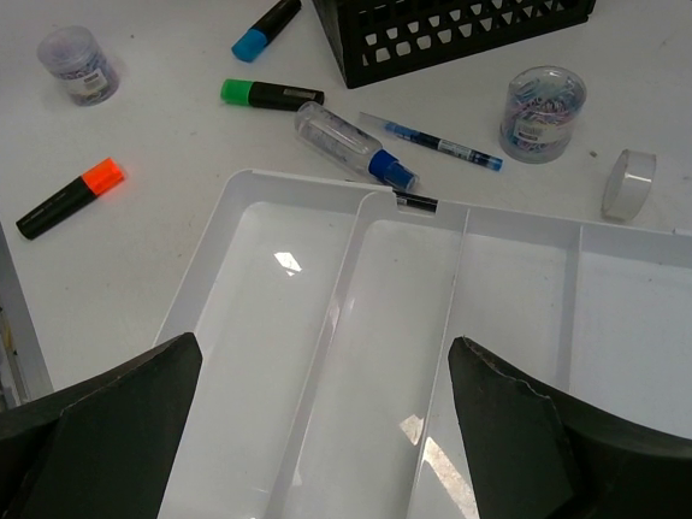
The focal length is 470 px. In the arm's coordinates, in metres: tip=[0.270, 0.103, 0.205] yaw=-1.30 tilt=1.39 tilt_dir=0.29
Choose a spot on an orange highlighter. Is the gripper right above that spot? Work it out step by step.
Orange highlighter: pixel (106, 175)
Where the gripper would land: (360, 456)
Offset right in the image ≈ -0.238 m
Offset up in the image ≈ 0.256 m
Image right, in the arm's axes = (cos(yaw), sin(yaw)) = (cos(-1.30), sin(-1.30)) = (0.267, -0.964)
Image up, in the arm's axes = (-sin(yaw), cos(yaw)) = (0.964, 0.267)
Move = offset right · image right + offset up · image up = -0.238 · (0.267, -0.964) + 0.256 · (0.964, 0.267) = (0.183, 0.298) m
New position = tip + move = (0.270, 0.103) + (0.183, 0.298) = (0.453, 0.401) m
Distance to move = √(0.183² + 0.298²) = 0.350 m
Lined up (within 0.02 m)? 0.350 ≥ 0.02, so no
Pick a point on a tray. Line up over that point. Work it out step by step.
Tray: pixel (327, 295)
Where the gripper would land: (360, 456)
Offset right in the image ≈ -0.025 m
Offset up in the image ≈ 0.121 m
Image right, in the arm's axes = (cos(yaw), sin(yaw)) = (cos(-1.30), sin(-1.30)) = (0.267, -0.964)
Image up, in the arm's axes = (-sin(yaw), cos(yaw)) = (0.964, 0.267)
Move = offset right · image right + offset up · image up = -0.025 · (0.267, -0.964) + 0.121 · (0.964, 0.267) = (0.110, 0.056) m
New position = tip + move = (0.270, 0.103) + (0.110, 0.056) = (0.380, 0.159) m
Distance to move = √(0.110² + 0.056²) = 0.123 m
Lined up already (within 0.02 m)? 0.123 ≥ 0.02, so no
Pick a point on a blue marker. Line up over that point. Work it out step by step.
Blue marker: pixel (435, 143)
Where the gripper would land: (360, 456)
Offset right in the image ≈ 0.071 m
Offset up in the image ≈ 0.266 m
Image right, in the arm's axes = (cos(yaw), sin(yaw)) = (cos(-1.30), sin(-1.30)) = (0.267, -0.964)
Image up, in the arm's axes = (-sin(yaw), cos(yaw)) = (0.964, 0.267)
Move = offset right · image right + offset up · image up = 0.071 · (0.267, -0.964) + 0.266 · (0.964, 0.267) = (0.275, 0.003) m
New position = tip + move = (0.270, 0.103) + (0.275, 0.003) = (0.545, 0.106) m
Distance to move = √(0.275² + 0.003²) = 0.275 m
Lined up already (within 0.02 m)? 0.275 ≥ 0.02, so no
